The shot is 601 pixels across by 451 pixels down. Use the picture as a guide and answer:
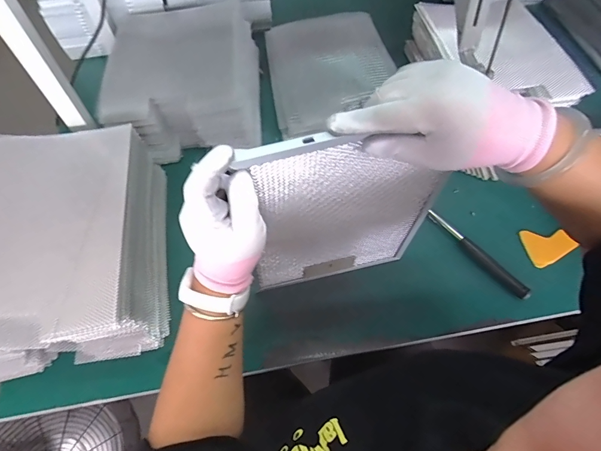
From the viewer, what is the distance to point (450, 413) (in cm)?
27.6

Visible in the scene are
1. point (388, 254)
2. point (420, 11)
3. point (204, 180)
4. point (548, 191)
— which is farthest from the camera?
point (420, 11)

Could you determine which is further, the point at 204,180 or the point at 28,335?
the point at 28,335

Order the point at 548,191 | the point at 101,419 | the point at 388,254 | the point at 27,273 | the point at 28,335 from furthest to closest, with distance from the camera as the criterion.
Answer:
the point at 101,419 > the point at 388,254 > the point at 27,273 > the point at 28,335 > the point at 548,191

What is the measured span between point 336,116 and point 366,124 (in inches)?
1.06

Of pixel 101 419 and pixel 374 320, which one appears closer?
pixel 374 320

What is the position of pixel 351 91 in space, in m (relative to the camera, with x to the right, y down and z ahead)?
(0.106, -0.279, 0.737)

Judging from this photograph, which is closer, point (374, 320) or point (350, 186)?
point (350, 186)

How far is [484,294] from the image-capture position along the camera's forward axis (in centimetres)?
59.0

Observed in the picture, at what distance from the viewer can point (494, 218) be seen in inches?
25.24

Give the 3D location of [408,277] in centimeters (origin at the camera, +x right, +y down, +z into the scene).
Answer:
(19.3, 9.4, 63.5)

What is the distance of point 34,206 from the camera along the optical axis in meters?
0.523

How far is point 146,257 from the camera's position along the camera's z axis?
0.540m

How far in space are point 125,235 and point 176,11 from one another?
0.632 meters

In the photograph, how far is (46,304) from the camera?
1.444 feet

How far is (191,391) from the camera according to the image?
0.341 m

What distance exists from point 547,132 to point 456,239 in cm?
36.8

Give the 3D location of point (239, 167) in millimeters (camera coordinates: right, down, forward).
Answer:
(-49, -47, 287)

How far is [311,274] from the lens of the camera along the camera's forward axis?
57.3 centimetres

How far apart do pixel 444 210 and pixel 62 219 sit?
651mm

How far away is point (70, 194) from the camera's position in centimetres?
53.8

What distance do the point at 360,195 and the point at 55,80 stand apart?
0.485 metres

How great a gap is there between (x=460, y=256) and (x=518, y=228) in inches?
4.74
